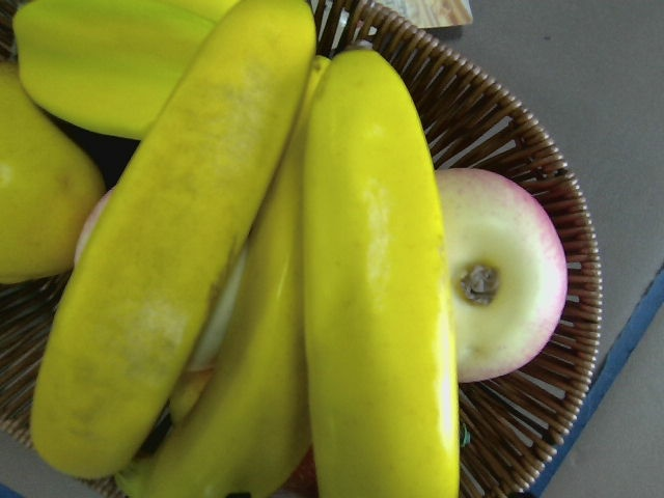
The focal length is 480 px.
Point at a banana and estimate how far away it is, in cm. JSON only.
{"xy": [167, 239], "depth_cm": 12.4}
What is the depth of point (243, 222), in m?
0.134
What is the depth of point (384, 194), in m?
0.118
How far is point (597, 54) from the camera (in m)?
0.230
